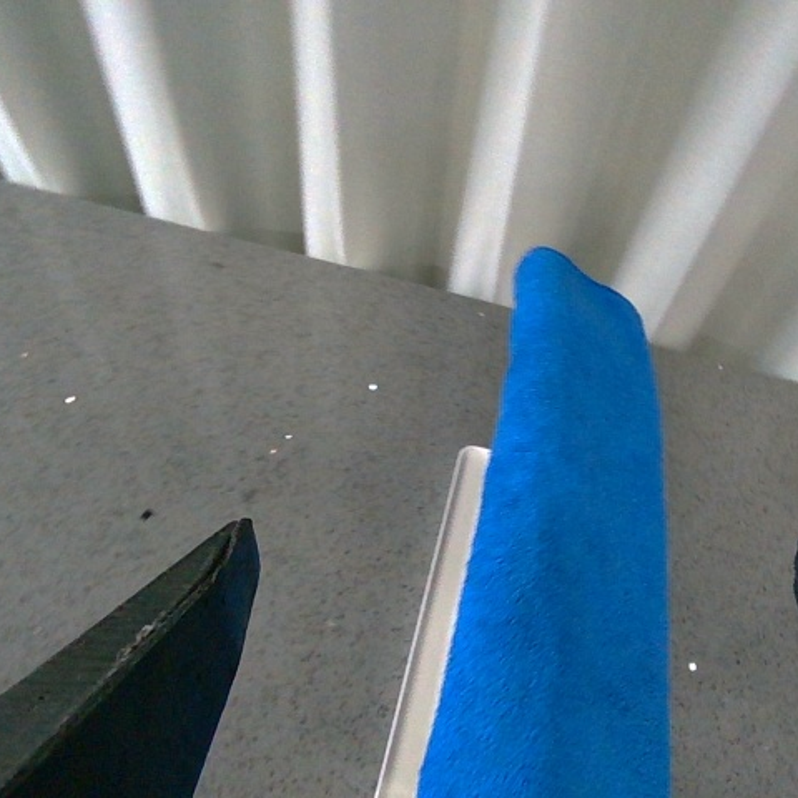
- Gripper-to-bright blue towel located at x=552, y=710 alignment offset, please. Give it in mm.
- 26 mm right / 152 mm down
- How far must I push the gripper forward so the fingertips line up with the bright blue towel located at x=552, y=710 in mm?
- Approximately 81 mm
